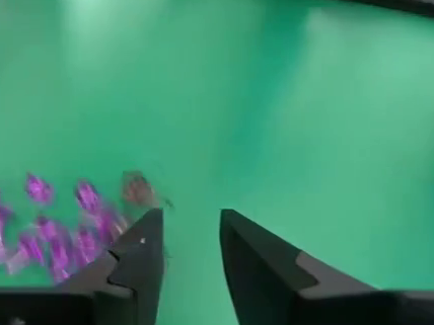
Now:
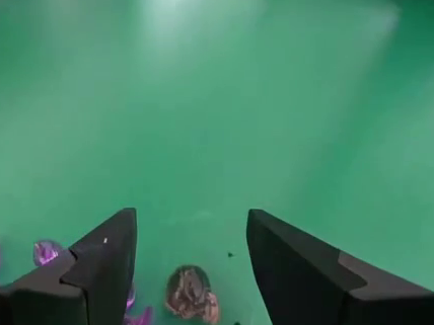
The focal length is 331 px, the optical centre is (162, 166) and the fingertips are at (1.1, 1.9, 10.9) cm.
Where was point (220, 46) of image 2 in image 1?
[137, 36]
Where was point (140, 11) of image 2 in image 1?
[65, 11]
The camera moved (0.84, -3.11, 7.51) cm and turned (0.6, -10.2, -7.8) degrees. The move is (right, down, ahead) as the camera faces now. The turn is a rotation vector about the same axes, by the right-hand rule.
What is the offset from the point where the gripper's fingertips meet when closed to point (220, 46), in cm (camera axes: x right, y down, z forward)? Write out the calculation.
Same point in image 1: (137, 36)
Lens distortion: small
Corrected for the turn = (137, 36) rotated by (-0.6, 10.2, 7.8) degrees = (214, 41)
Parallax in x = 214 - 220 = -6 px, too small to triangulate
Depth by eye ≈ 25.3 cm
Right of the camera = (x - centre x) × depth / focal length = (220 - 162) × 25.3 / 331 = 4.4 cm
Down from the camera = (y - centre y) × depth / focal length = (46 - 166) × 25.3 / 331 = -9.2 cm
From the fingertips = (right, down, depth) - fingertips = (4.4, -9.2, 25.3) - (1.1, 1.9, 10.9) = (3.3, -11.1, 14.4) cm
If I closed now, would that point be between the fingertips? no
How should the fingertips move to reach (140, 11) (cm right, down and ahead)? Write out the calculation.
Same point in image 1: (65, 11)
Lens distortion: small
Corrected for the turn = (65, 11) rotated by (-0.6, 10.2, 7.8) degrees = (147, 12)
Parallax in x = 147 - 140 = 7 px, too small to triangulate
Depth by eye ≈ 28.6 cm
Right of the camera = (x - centre x) × depth / focal length = (140 - 162) × 28.6 / 331 = -1.9 cm
Down from the camera = (y - centre y) × depth / focal length = (11 - 166) × 28.6 / 331 = -13.4 cm
From the fingertips = (right, down, depth) - fingertips = (-1.9, -13.4, 28.6) - (1.1, 1.9, 10.9) = (-3.0, -15.3, 17.7) cm
If I closed now, would that point be between the fingertips? no
